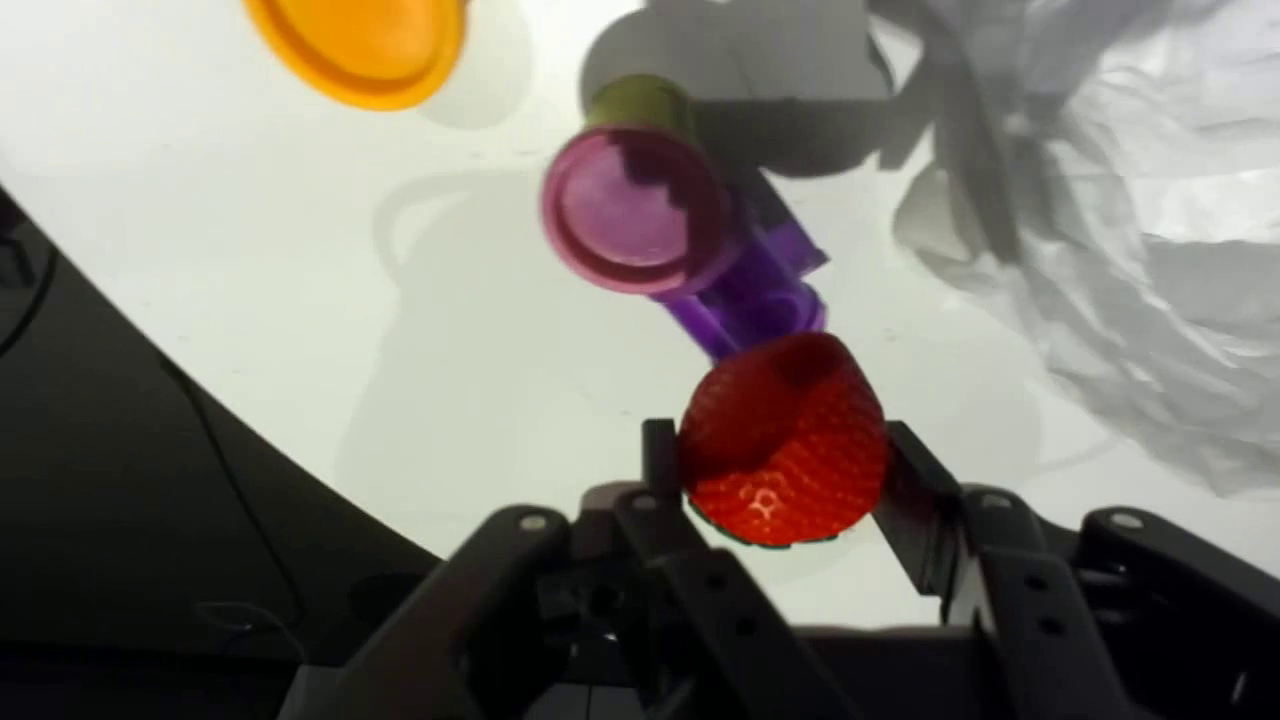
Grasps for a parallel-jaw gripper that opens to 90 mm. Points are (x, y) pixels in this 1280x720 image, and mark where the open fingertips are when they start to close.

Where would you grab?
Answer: [[518, 164], [779, 199]]

